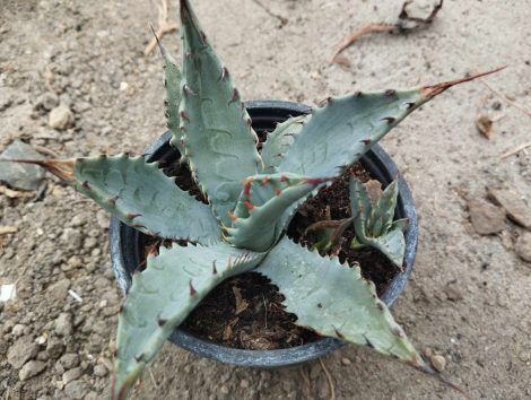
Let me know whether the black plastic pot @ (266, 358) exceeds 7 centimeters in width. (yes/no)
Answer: Yes.
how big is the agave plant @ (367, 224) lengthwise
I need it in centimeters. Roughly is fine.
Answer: 5 centimeters.
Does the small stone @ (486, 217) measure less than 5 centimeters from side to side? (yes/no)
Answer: Yes.
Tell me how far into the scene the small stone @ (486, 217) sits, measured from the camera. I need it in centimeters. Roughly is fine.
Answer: 53 centimeters.
